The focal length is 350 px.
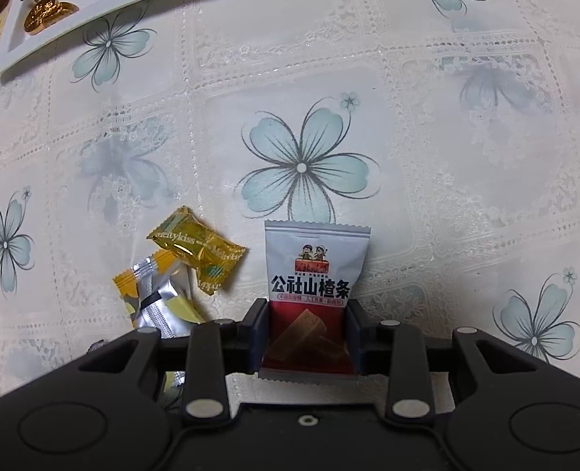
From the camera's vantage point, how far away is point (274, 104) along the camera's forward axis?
20.0 centimetres

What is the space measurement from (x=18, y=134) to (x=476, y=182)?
350 millimetres

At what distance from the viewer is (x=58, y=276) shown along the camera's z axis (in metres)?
0.212

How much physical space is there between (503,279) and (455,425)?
16.4cm

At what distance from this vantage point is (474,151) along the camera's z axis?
186 millimetres

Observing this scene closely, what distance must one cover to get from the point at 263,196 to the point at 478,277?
0.442ft

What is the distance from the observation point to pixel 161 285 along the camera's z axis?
185mm

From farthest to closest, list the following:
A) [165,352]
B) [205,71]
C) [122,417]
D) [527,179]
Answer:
1. [205,71]
2. [527,179]
3. [165,352]
4. [122,417]

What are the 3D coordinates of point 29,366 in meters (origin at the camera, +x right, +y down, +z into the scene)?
(-0.214, 0.108, 0.213)

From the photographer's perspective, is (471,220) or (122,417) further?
(471,220)

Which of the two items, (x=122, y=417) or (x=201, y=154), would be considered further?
(x=201, y=154)

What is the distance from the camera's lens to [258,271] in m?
0.197

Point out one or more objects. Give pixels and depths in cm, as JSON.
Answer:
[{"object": "gold sweet", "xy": [49, 12], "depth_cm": 20.5}]

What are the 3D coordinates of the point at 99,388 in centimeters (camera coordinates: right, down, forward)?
(-3.9, 3.1, 5.8)

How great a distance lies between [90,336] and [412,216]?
0.735 ft

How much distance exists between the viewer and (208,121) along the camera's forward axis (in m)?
0.204

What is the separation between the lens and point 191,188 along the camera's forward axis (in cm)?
20.4

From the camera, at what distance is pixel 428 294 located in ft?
0.609
